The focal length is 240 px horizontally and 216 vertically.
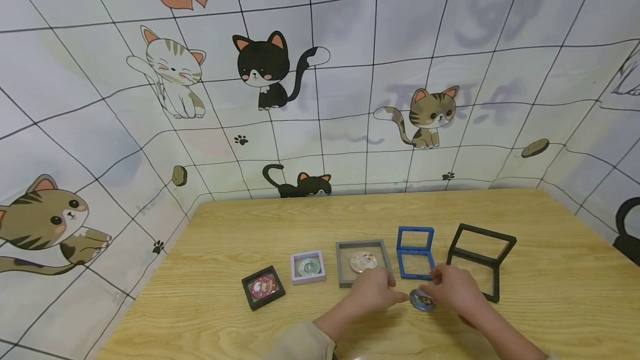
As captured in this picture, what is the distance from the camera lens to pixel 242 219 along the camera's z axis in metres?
0.666

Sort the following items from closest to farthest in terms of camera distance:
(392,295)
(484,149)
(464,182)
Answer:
(392,295), (484,149), (464,182)

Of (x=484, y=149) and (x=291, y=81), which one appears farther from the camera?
(x=484, y=149)

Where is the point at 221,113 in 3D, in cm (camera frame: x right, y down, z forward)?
(-21.8, -17.2, 54.5)

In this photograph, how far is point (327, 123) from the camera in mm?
575

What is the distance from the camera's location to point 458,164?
2.150 ft

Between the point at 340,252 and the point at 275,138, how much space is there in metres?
0.347

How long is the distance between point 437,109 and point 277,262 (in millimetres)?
537

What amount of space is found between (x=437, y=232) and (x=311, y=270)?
31.4 centimetres

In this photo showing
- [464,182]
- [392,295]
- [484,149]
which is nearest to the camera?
[392,295]

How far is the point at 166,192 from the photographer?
1.899 ft

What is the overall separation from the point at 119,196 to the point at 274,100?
383mm

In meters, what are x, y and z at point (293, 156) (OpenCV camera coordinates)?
(-0.061, -0.073, 0.647)

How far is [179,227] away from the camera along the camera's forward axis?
2.054ft

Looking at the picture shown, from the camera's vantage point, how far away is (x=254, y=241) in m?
0.593

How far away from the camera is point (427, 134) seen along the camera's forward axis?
0.593 m

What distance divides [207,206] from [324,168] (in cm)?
38.6

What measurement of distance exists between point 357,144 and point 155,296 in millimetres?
592

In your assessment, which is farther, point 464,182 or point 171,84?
point 464,182

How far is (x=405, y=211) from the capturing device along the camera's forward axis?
63.6 cm

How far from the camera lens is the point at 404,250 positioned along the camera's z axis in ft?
1.703

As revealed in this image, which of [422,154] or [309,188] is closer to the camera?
[422,154]

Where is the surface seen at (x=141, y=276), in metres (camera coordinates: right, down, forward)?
(-0.376, 0.228, 0.512)
